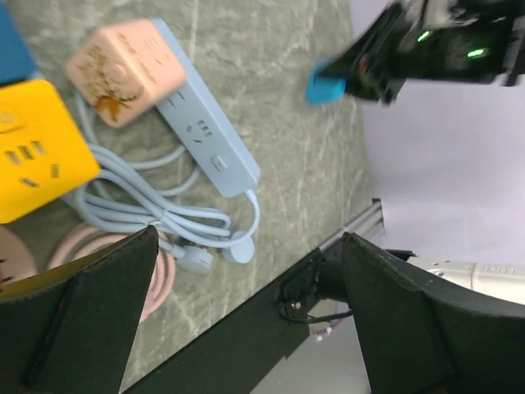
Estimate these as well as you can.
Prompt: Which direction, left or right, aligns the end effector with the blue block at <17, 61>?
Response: Left!

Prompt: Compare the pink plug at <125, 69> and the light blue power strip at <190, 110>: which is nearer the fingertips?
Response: The pink plug.

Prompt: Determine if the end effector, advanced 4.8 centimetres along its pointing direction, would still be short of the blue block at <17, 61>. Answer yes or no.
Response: Yes

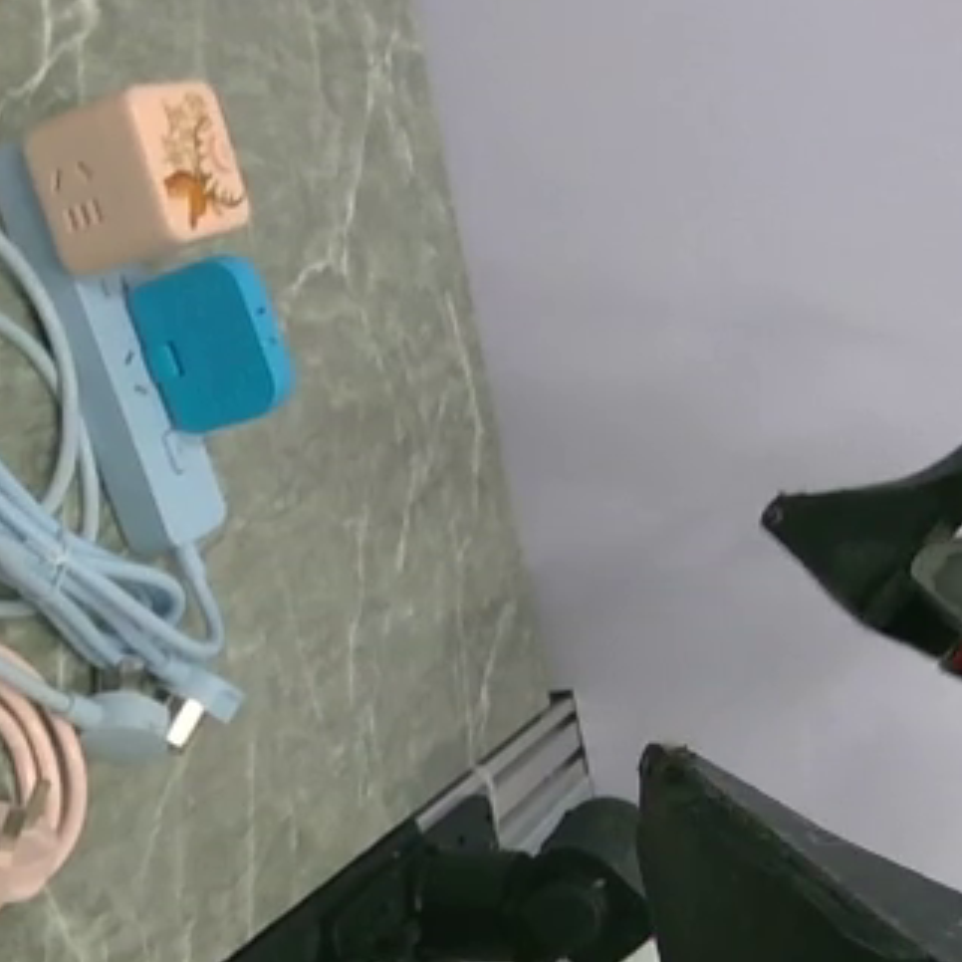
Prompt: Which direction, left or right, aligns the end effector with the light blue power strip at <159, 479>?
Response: Left!

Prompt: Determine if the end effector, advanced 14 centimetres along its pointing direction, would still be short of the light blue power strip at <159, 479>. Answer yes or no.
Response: Yes

